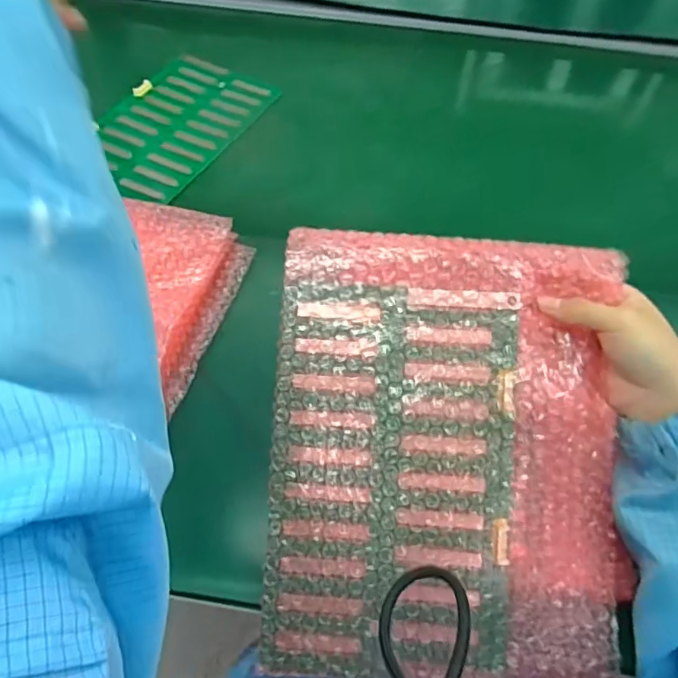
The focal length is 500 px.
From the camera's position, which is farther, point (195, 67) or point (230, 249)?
point (195, 67)

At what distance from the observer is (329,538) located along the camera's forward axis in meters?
0.34

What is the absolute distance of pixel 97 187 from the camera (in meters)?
0.24

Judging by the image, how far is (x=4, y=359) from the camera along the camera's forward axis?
20.0cm

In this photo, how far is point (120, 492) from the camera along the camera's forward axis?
0.594 feet

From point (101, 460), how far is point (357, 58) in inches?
31.83

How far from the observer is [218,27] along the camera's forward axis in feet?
2.74

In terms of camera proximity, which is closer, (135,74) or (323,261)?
(323,261)

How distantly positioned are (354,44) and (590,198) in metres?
0.47

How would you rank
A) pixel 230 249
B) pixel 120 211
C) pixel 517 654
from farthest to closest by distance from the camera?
pixel 230 249
pixel 517 654
pixel 120 211

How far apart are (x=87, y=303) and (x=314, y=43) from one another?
768 mm

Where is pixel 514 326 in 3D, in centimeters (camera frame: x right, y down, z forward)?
(12.4, -0.8, 35.8)

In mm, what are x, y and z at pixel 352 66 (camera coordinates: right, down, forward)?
(21, -412, 795)

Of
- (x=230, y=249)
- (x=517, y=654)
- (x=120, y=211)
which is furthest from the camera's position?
(x=230, y=249)

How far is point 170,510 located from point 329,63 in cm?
69.9

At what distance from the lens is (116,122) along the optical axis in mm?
672

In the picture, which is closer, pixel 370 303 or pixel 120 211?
pixel 120 211

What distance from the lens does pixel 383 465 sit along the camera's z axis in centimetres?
34.4

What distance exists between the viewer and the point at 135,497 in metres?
0.18

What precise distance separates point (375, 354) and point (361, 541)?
0.425 ft

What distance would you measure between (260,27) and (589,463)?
833mm

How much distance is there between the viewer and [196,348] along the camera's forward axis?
0.46 meters

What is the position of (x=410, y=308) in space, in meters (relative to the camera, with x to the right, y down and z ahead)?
(0.051, -0.021, 0.362)
